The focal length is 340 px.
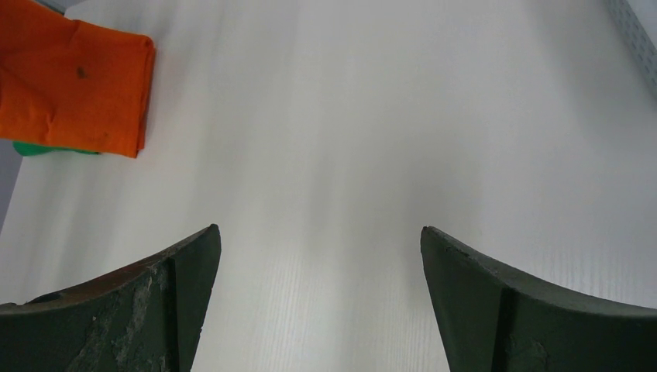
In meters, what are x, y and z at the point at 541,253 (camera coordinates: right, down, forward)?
(0.163, 0.050, 0.254)

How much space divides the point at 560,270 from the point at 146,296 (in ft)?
0.900

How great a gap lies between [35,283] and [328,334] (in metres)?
0.533

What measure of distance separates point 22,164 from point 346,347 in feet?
2.420

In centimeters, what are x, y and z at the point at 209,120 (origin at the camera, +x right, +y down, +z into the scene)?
(-15.9, -9.0, 44.5)

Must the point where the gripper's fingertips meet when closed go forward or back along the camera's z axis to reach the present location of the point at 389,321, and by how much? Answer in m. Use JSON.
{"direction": "forward", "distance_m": 0.142}

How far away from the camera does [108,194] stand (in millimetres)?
508

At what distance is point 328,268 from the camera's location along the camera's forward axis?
1.070 feet

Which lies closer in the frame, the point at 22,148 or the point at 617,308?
the point at 617,308

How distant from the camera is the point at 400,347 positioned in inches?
11.11

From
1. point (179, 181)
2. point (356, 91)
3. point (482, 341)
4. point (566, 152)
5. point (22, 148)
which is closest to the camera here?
point (482, 341)

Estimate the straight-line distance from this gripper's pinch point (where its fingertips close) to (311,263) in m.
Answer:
0.195

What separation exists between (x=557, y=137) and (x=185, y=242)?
0.933 feet

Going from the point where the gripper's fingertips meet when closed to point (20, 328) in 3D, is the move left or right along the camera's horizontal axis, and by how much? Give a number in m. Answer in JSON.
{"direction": "left", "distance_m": 0.044}

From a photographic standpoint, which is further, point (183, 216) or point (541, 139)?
point (183, 216)

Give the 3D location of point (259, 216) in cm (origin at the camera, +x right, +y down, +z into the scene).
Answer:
(-7.7, 3.2, 37.6)

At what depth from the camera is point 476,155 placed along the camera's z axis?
291 millimetres

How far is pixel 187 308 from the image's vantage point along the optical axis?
0.370 feet

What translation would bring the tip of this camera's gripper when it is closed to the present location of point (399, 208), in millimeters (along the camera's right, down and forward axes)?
(69, -2, 161)

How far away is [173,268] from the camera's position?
102 mm

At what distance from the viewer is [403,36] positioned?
347mm

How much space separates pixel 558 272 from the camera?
0.247m

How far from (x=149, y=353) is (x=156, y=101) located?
501 mm

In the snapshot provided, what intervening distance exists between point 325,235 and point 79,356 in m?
0.277

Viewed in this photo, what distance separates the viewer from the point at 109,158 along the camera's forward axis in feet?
1.730

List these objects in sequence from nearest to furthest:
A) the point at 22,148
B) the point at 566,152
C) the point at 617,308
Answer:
the point at 617,308, the point at 566,152, the point at 22,148

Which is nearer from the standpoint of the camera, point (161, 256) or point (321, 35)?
point (161, 256)
